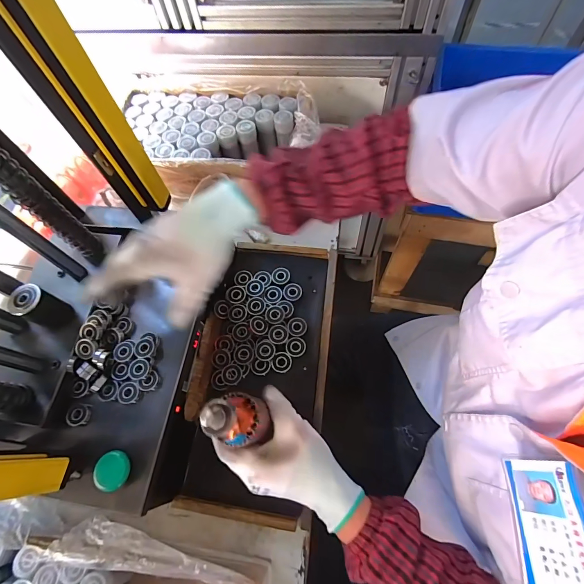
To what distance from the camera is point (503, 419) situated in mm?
287

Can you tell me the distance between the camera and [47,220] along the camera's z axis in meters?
0.394

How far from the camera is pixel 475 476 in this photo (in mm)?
311

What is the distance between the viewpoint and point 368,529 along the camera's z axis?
0.315 meters

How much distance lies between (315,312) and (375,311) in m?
0.804

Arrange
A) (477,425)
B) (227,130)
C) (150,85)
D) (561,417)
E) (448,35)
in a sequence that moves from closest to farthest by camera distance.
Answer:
(561,417)
(477,425)
(227,130)
(150,85)
(448,35)

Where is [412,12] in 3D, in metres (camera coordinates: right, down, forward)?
(0.205, -0.476, 0.559)

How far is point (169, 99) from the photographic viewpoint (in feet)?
2.139

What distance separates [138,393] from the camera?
39.5cm

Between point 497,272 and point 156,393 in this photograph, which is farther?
point 156,393

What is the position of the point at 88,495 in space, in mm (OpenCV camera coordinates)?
(-220, 220, 355)

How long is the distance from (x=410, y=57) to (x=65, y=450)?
0.822 m

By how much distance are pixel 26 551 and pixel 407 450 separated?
0.501m

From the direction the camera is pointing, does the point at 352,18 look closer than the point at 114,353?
No

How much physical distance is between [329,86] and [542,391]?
684mm

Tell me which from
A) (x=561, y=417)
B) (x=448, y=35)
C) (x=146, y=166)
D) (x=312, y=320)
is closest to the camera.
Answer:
(x=561, y=417)

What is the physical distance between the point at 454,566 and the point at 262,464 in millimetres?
205

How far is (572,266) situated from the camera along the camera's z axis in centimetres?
22.3

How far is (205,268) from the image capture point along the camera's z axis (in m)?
0.319

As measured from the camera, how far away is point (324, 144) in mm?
338

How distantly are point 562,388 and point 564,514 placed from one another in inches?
3.12

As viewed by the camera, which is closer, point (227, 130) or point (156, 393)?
point (156, 393)

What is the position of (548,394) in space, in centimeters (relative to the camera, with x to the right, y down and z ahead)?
(18.8, 7.5, 24.1)
